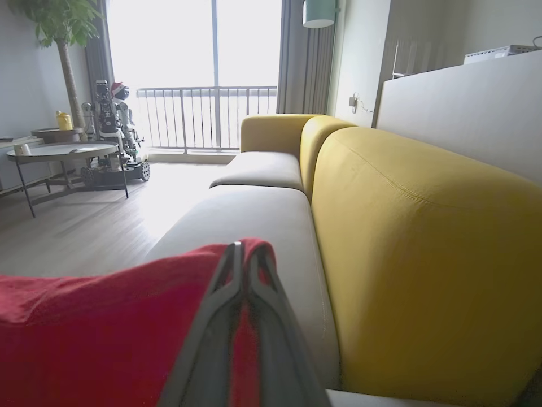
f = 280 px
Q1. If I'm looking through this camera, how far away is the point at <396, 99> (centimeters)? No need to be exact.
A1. 130 centimeters.

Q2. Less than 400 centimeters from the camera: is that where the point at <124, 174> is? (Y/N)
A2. Y.

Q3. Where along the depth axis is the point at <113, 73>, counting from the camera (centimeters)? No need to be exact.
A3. 329 centimeters.

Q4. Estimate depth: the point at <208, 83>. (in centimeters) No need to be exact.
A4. 346 centimeters.

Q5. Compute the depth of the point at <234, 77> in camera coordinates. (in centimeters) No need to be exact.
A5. 345 centimeters.

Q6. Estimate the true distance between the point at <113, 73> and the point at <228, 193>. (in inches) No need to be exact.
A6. 117 inches.

